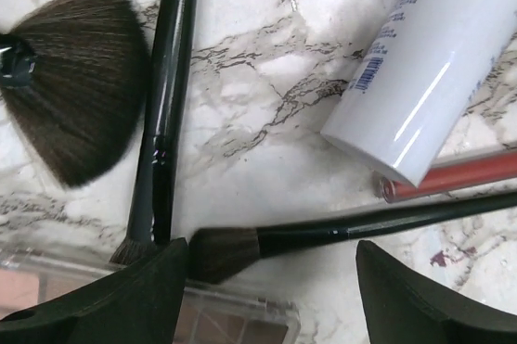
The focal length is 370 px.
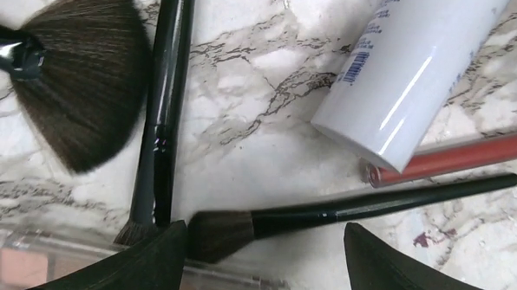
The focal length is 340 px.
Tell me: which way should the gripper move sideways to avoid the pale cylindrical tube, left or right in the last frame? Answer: left
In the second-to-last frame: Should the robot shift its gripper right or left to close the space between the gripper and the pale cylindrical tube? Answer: right
